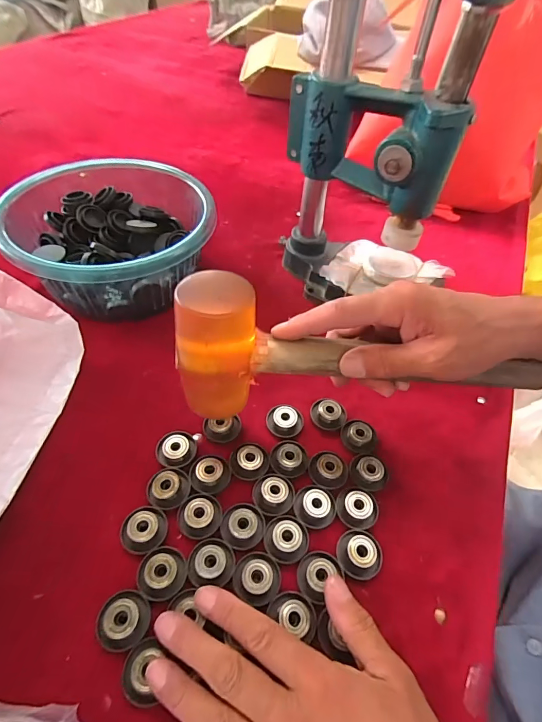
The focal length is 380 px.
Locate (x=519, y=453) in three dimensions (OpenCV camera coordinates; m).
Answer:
(0.781, 0.294, 1.185)

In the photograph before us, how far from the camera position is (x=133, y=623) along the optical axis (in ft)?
0.79

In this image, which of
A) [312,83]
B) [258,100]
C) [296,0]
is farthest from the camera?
[296,0]

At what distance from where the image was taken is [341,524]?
292 millimetres

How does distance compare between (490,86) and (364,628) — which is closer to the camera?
(364,628)

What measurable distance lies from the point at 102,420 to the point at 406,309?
272mm

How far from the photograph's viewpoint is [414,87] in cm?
31.4

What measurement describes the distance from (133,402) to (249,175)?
46.4 centimetres

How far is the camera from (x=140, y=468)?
1.049 feet

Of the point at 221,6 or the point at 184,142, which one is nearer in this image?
the point at 184,142

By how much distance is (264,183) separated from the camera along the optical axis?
63.5cm

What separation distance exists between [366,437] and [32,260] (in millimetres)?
332

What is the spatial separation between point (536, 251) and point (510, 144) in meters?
0.67

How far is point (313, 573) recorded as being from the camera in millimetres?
264

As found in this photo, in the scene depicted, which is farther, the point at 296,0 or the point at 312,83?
the point at 296,0

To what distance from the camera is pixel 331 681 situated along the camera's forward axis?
20.2 cm

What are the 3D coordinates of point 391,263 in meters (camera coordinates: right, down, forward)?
(0.137, -0.110, 0.433)

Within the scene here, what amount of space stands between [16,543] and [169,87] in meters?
0.99

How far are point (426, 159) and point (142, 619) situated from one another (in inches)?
16.31

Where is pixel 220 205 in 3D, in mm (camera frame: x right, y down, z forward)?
(-75, -233, 580)

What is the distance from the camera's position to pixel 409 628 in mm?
255

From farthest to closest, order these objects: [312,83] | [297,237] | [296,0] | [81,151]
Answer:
[296,0], [81,151], [297,237], [312,83]

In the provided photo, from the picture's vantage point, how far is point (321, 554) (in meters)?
0.28
